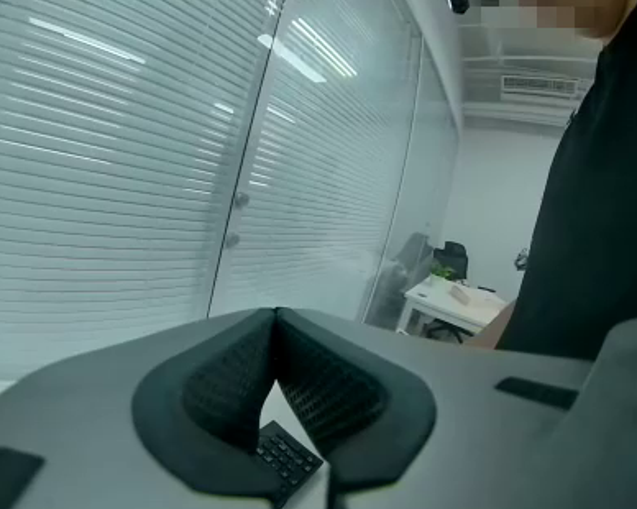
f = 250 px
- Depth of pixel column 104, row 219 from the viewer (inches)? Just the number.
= 14.0
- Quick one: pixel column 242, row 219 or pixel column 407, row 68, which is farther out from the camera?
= pixel column 407, row 68
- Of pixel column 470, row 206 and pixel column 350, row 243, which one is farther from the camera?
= pixel column 470, row 206
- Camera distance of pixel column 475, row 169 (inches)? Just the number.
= 120.9
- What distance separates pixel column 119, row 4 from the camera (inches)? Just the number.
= 7.8
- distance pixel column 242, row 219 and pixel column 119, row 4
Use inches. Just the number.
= 21.8
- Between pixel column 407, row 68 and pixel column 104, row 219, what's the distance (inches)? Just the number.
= 63.9
